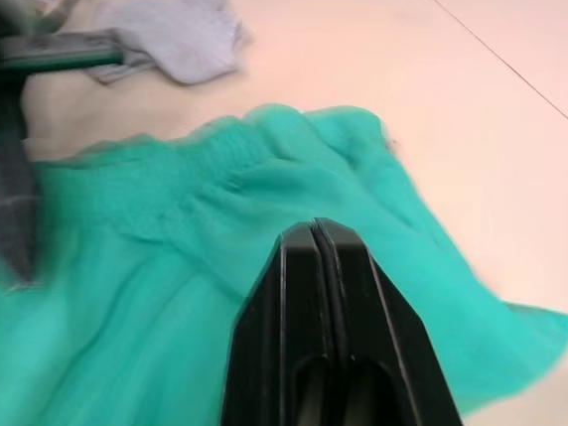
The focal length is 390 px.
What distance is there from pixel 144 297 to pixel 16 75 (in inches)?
4.08

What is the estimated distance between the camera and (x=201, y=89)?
0.314 metres

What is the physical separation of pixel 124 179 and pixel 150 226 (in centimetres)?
2.8

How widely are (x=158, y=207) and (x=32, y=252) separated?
2.06 inches

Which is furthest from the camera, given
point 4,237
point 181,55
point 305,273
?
point 181,55

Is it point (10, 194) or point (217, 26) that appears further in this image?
point (217, 26)

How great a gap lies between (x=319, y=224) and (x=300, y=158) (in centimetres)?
10.5

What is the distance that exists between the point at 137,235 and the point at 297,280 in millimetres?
119

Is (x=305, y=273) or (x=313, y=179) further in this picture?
(x=313, y=179)

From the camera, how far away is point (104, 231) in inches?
6.58

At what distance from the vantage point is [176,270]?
0.160 metres

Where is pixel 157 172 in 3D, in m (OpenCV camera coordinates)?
(-0.059, -0.019, 0.183)

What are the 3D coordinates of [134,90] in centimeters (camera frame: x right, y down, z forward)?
(-12.2, -10.0, 31.8)

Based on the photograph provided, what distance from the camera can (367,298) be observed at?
0.065m

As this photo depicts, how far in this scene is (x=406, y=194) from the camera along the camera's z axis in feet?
0.626

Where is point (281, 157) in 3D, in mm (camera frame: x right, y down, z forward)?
(-1, -27, 187)

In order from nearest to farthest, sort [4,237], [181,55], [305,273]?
[305,273], [4,237], [181,55]

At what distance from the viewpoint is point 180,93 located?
12.25 inches

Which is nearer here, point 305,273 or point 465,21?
point 305,273

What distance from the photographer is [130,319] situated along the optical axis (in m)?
0.149

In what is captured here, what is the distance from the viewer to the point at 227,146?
7.31 inches

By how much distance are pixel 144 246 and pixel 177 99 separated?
0.574 feet

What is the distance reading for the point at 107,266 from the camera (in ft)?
0.521
